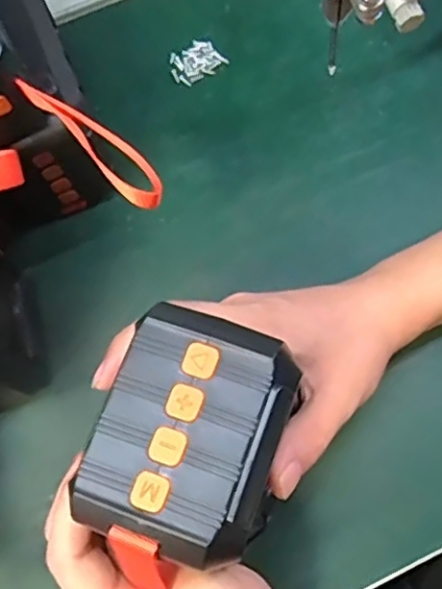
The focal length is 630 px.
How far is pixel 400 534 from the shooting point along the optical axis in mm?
323

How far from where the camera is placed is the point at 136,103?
411mm

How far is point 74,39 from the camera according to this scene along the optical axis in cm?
42.5

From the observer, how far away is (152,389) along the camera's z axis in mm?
202

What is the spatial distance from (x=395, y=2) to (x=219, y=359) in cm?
12.9

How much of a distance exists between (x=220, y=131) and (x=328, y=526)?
0.782 ft

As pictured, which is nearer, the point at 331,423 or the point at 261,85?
the point at 331,423

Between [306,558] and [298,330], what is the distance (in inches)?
4.99

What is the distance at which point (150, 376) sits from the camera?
20.4 cm

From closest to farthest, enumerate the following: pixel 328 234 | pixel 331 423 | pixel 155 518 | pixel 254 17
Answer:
pixel 155 518 < pixel 331 423 < pixel 328 234 < pixel 254 17

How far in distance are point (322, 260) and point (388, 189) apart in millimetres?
61

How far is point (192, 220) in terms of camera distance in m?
0.383

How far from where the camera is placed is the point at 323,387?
0.889 feet

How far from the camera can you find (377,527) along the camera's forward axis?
0.325 metres

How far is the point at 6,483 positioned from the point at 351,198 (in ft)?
0.827

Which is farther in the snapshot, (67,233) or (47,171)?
(67,233)

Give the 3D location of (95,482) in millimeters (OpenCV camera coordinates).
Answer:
(-37, 57, 195)

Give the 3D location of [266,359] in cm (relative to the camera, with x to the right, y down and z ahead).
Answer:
(1.5, 2.0, 19.9)

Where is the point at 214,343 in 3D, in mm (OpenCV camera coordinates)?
(-1, 15, 203)

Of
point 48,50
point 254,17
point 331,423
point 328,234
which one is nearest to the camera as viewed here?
point 331,423

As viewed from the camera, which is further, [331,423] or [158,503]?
[331,423]

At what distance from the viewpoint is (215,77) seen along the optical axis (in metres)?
0.409
